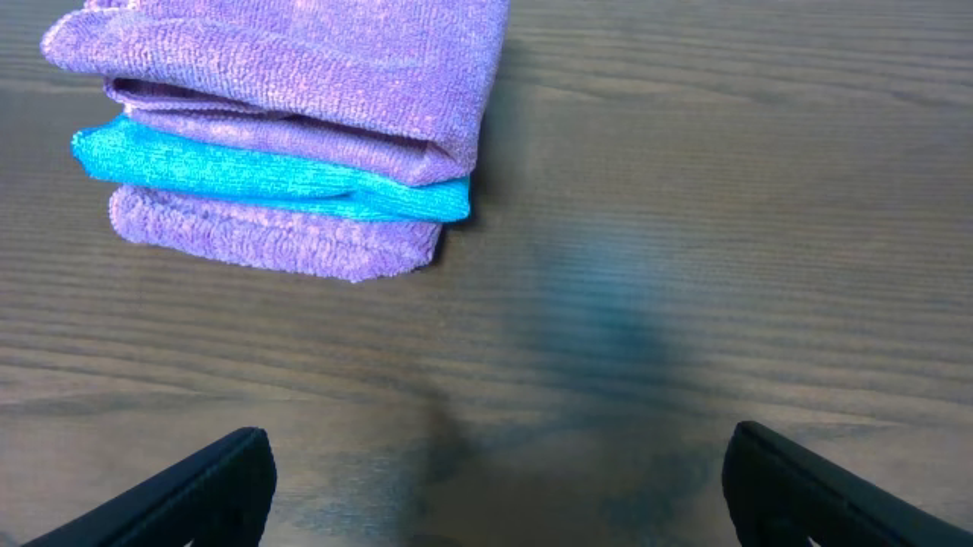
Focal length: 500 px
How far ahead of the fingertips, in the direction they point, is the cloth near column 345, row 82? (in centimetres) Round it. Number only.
10
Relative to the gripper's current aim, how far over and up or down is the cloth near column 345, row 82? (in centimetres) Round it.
5 to the left; 6 up
